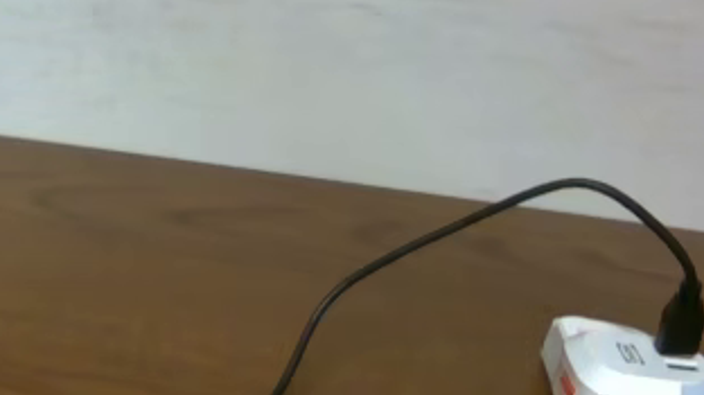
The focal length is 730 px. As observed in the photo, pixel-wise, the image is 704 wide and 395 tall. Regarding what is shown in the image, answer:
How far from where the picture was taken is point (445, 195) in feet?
2.08

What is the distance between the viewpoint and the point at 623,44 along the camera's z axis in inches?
23.15

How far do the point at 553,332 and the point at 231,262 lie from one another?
20.2 centimetres

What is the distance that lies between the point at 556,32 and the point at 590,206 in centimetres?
14.6

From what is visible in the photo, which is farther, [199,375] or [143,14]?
[143,14]

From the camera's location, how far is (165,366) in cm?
37.1

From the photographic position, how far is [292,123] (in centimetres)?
61.2

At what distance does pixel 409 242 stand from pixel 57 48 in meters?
0.33

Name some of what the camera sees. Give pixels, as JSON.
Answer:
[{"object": "cable", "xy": [292, 360]}]

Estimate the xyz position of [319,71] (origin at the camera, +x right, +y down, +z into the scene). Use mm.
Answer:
(-28, -99, 595)

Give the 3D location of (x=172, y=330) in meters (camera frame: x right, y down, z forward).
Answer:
(-0.102, 0.075, 0.402)

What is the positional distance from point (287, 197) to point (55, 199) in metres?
0.18

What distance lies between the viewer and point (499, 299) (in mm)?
489

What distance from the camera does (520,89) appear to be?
1.974 ft

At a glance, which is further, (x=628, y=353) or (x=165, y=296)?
(x=165, y=296)

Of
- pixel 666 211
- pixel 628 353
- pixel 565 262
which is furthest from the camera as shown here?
pixel 666 211

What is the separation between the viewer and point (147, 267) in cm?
45.9

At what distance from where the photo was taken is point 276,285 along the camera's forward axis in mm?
462
